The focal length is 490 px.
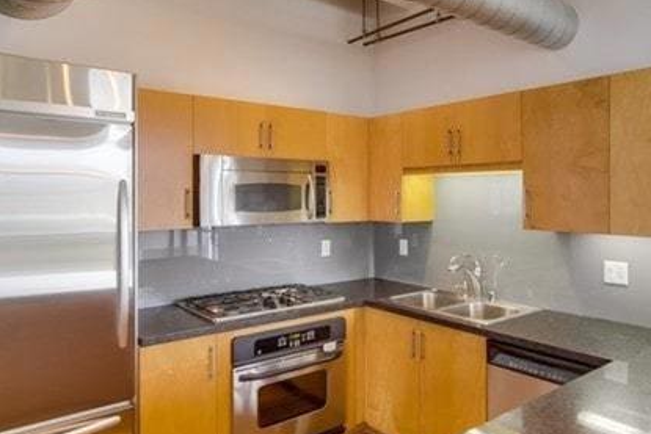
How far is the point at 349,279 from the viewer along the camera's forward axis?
363 centimetres

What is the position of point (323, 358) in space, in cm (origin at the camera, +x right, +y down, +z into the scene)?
(0, 79, 277)

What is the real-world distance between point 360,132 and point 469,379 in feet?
5.49

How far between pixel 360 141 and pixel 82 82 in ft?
5.69

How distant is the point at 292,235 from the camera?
131 inches

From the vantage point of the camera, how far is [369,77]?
373 centimetres

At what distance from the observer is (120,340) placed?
2.11 metres

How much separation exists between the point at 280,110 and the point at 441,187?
1172mm

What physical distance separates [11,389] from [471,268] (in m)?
2.37

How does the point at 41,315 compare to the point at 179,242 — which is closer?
the point at 41,315

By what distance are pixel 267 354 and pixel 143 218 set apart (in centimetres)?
92

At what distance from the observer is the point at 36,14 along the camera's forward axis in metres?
2.20

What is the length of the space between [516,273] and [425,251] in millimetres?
688

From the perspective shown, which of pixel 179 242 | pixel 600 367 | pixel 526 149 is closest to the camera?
pixel 600 367

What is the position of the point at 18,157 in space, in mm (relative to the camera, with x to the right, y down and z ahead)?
(-1124, -221, 1852)

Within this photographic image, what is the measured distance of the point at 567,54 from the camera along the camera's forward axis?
2.51 metres

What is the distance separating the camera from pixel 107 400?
2.09m

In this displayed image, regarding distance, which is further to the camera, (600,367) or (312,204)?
(312,204)

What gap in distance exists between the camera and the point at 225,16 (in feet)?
9.95

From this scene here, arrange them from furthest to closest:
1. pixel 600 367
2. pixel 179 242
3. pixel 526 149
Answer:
pixel 179 242 → pixel 526 149 → pixel 600 367

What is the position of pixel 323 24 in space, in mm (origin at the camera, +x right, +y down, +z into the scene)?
(-5, -1387, 3477)

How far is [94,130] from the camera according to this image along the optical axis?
201 centimetres

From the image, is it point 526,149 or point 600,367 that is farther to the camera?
point 526,149
